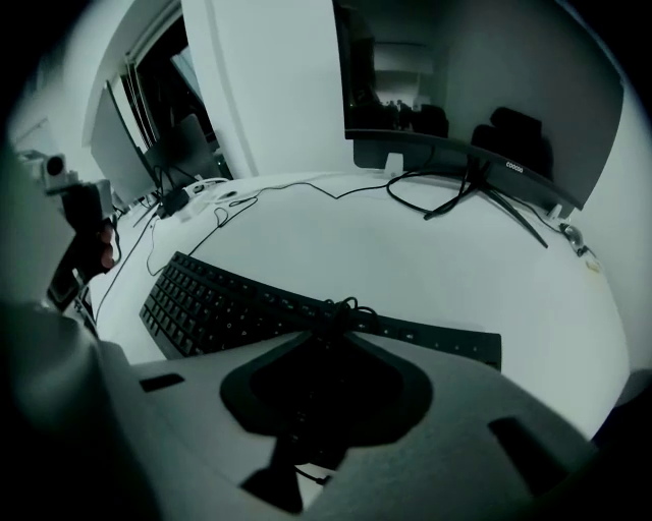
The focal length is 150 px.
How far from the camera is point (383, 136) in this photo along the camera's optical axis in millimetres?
198

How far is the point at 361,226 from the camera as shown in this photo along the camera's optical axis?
229 mm

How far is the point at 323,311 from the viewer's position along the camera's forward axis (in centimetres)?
12.9

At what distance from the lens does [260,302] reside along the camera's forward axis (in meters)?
0.139

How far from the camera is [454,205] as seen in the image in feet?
0.757

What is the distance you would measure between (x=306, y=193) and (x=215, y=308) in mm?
269

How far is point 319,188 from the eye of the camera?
0.319 meters

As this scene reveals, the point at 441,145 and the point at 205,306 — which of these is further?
the point at 441,145

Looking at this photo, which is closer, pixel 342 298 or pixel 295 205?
pixel 342 298

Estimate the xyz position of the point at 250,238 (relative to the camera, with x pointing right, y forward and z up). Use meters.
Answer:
(-0.128, 0.240, 0.028)

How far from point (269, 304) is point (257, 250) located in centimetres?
11.2

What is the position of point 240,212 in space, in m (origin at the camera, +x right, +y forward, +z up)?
(-0.187, 0.302, 0.095)

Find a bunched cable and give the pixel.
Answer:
(341,305)

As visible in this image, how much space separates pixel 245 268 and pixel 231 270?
0.023 m

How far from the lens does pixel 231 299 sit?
0.142m

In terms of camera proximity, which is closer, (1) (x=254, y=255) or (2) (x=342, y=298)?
(2) (x=342, y=298)

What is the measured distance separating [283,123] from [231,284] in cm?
48.0

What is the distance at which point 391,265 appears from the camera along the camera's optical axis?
180mm
